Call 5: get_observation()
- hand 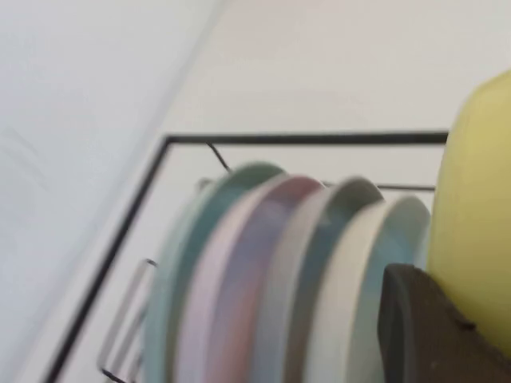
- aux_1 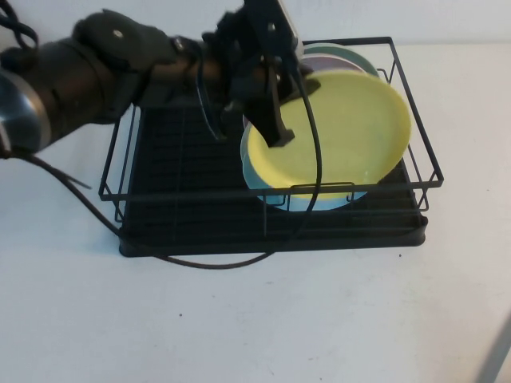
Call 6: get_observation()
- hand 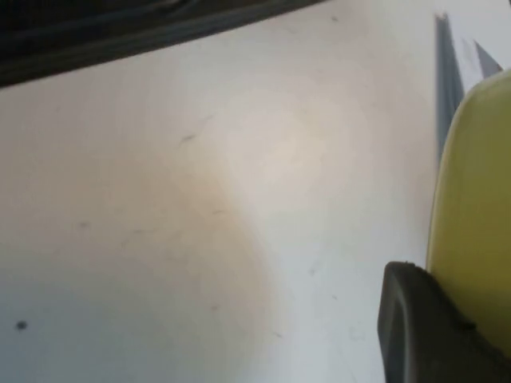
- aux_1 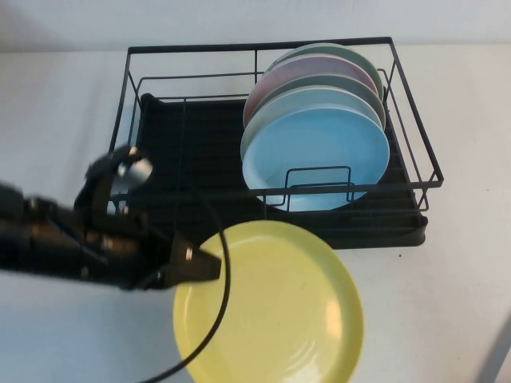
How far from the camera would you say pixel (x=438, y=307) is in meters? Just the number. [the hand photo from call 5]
0.091
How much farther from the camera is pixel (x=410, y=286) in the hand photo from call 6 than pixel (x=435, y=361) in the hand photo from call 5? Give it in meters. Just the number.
0.027
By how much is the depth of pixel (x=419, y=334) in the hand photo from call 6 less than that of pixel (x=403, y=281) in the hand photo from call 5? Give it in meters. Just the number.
0.022
